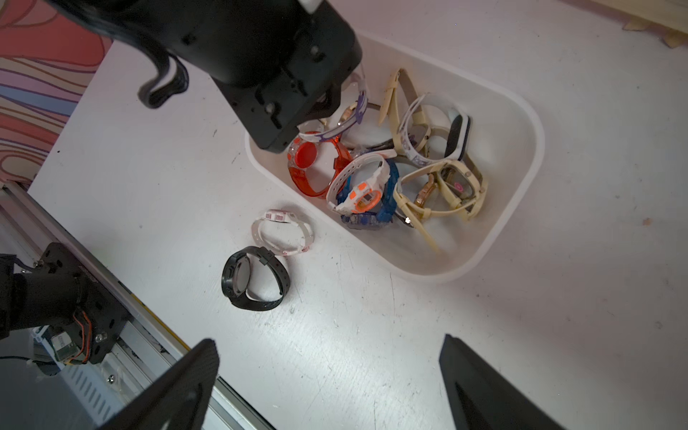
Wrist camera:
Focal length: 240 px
In this photo, the way the black watch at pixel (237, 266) must go, left or right, to reach the storage box at pixel (507, 135) is right.
Vertical direction in the photo, the storage box at pixel (507, 135) to the black watch: down.
